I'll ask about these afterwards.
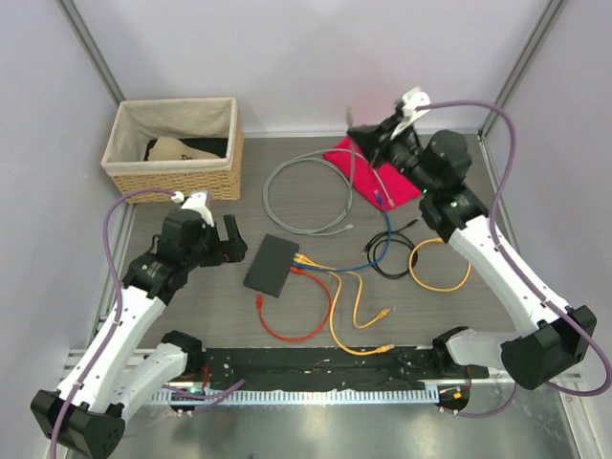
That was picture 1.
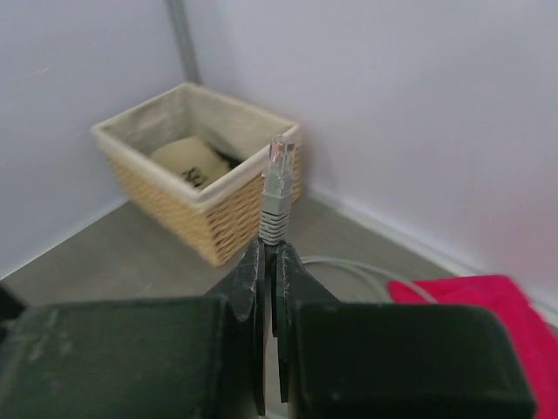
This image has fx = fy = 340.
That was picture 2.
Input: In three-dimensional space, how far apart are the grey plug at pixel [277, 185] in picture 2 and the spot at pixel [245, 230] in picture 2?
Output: around 524 millimetres
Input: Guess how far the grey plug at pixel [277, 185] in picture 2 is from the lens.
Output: around 136 millimetres
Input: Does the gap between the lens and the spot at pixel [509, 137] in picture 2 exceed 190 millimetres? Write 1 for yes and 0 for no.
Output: 1
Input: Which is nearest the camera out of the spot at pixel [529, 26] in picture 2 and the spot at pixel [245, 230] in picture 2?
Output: the spot at pixel [529, 26] in picture 2
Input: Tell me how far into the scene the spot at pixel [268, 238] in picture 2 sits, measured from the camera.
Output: around 138 millimetres
